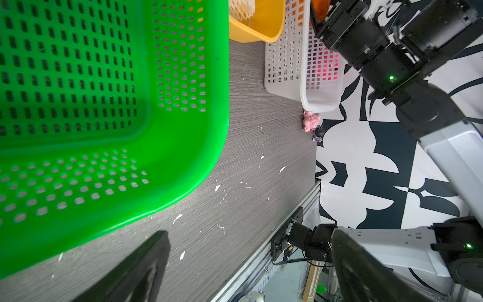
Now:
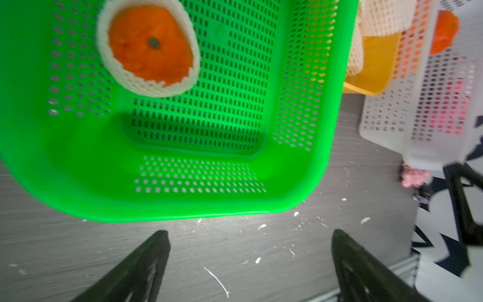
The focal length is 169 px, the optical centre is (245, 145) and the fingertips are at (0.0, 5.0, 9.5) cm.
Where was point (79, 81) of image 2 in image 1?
out of view
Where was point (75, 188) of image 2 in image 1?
out of view
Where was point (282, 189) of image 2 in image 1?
[176, 170]
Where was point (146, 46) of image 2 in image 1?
out of view
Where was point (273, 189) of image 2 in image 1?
[164, 173]
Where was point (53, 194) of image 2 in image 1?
out of view
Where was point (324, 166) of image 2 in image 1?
[225, 127]
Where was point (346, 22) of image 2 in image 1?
out of view
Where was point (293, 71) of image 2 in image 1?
[163, 0]
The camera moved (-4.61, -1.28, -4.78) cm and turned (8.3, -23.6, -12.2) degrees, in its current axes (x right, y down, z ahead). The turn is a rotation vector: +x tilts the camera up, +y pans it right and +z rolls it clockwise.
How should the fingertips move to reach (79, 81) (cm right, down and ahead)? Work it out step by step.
In image 1: out of view, so can't triangulate
Estimated depth ≈ 13.2 cm
Right of the camera ≈ -13.1 cm
Down from the camera ≈ -4.7 cm
From the fingertips = (right, down, depth) - fingertips = (-13.1, -4.7, 13.2) - (0.0, 5.0, 9.5) = (-13.1, -9.7, 3.7) cm
Would the fingertips close on that exact spot? no
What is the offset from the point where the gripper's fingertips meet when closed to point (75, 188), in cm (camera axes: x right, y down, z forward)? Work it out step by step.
In image 1: out of view, so can't triangulate
Estimated depth ≈ 11.1 cm
Right of the camera ≈ -11.2 cm
Down from the camera ≈ 2.6 cm
From the fingertips = (right, down, depth) - fingertips = (-11.2, 2.6, 11.1) - (0.0, 5.0, 9.5) = (-11.2, -2.4, 1.6) cm
Would the fingertips close on that exact spot? no
